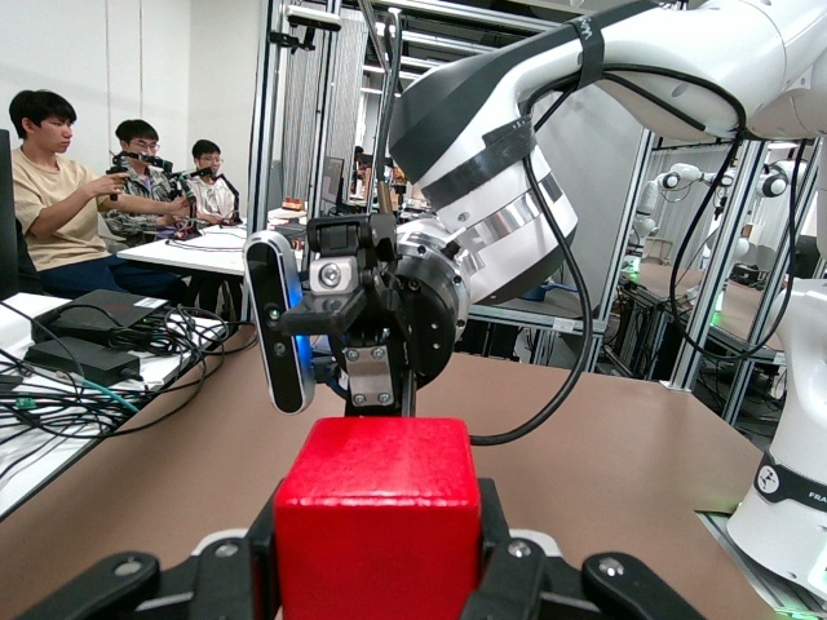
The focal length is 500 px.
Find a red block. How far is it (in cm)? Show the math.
Location: (379, 514)
Endpoints: (274, 518), (481, 518)
Apparent span = 481 - 274 = 207 px
Real span ≈ 4.9 cm
Depth = focal length × real span / apparent span = 500 × 4.9 / 207 = 11.8 cm
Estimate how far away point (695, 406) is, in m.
1.291
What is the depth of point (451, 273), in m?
0.361
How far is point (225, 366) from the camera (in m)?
1.099
